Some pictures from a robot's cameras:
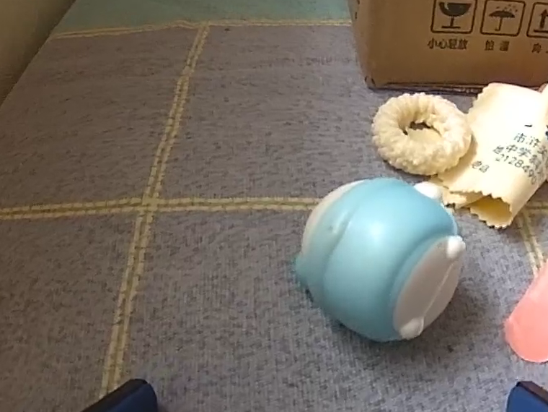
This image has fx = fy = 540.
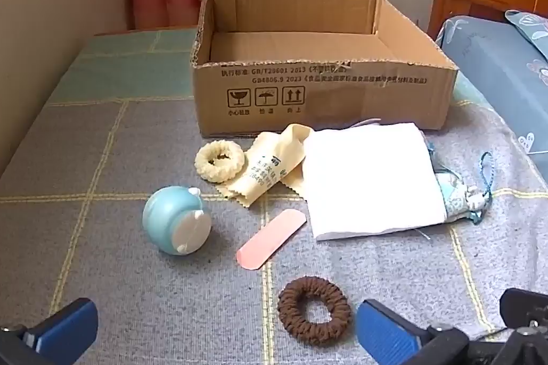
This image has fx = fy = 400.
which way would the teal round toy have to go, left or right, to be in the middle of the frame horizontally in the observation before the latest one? left
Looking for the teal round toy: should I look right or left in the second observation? left
